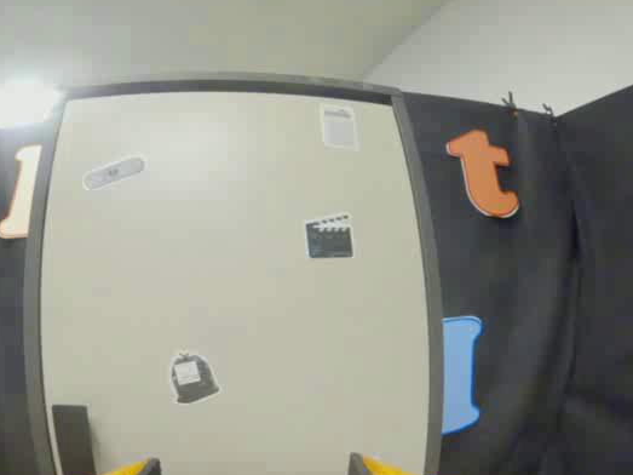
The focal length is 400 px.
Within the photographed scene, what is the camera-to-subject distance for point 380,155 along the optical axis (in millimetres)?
345

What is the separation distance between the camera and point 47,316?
23.2cm

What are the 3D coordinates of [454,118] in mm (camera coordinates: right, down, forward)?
(361, -362, 947)

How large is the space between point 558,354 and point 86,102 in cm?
103.8

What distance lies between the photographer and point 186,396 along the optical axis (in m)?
0.241

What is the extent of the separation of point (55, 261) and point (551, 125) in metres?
1.211

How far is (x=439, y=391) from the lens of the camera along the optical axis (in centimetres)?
29.7

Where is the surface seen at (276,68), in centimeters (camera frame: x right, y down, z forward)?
(-18.8, -113.0, 210.2)

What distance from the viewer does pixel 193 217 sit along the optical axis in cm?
28.3

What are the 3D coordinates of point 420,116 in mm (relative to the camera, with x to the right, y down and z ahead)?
(266, -353, 939)

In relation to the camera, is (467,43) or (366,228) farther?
(467,43)

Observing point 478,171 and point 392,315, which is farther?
point 478,171

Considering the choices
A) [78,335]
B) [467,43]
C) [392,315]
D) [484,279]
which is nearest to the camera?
[78,335]

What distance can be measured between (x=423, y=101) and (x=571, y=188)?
46.9 centimetres

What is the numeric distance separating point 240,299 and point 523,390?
2.661 feet

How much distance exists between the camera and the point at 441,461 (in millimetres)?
718

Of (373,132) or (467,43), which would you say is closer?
(373,132)

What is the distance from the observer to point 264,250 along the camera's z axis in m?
0.288

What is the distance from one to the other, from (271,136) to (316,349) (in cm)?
19.9

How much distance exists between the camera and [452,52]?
1.558m

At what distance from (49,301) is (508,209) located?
930 mm

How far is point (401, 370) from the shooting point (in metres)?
0.290

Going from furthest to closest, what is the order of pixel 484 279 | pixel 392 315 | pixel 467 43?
pixel 467 43, pixel 484 279, pixel 392 315
